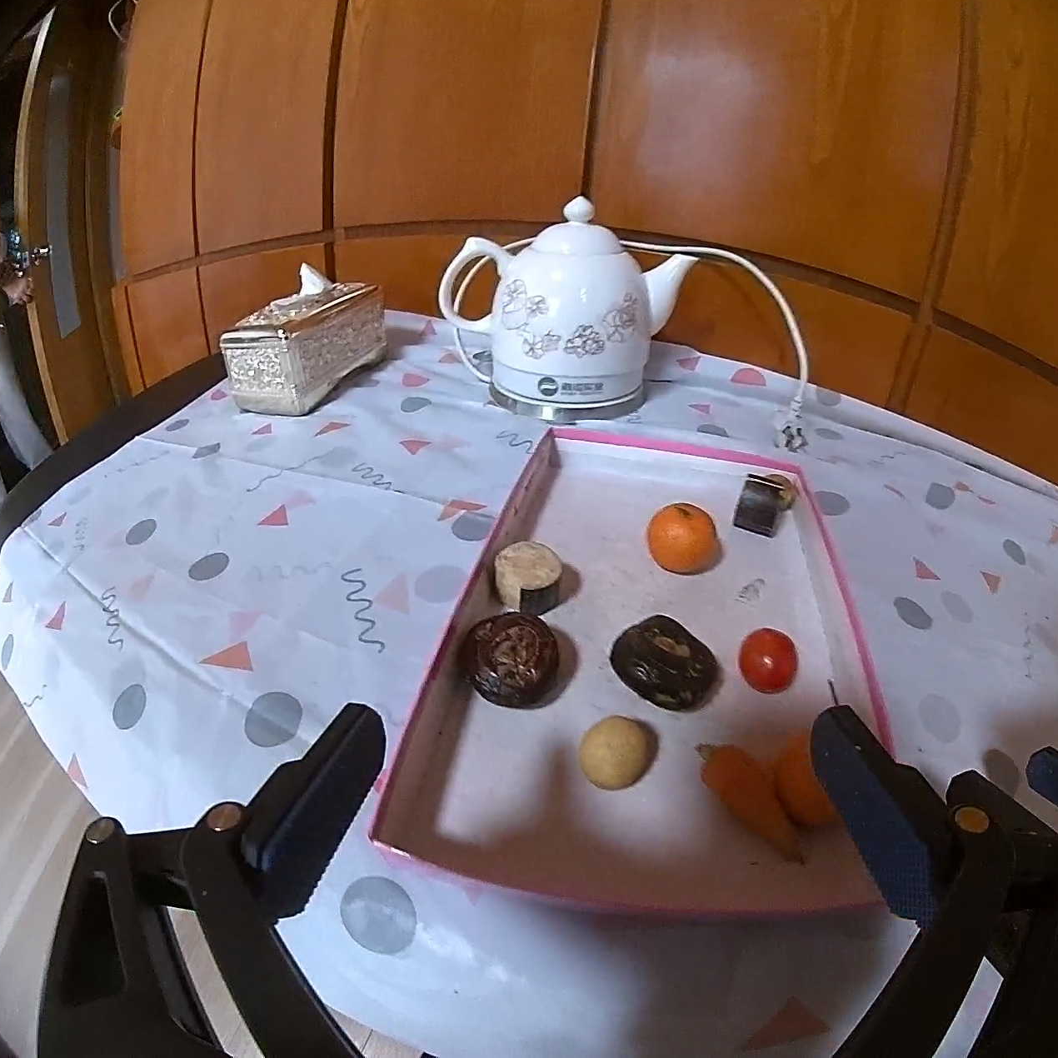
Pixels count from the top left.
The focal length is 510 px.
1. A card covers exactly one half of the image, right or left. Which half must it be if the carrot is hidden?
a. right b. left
a.
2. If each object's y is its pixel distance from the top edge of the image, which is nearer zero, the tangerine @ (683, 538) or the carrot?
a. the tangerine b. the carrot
a.
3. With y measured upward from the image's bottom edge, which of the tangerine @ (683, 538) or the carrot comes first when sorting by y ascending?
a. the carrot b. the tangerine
a.
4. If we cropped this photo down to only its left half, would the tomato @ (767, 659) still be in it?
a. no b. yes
a.
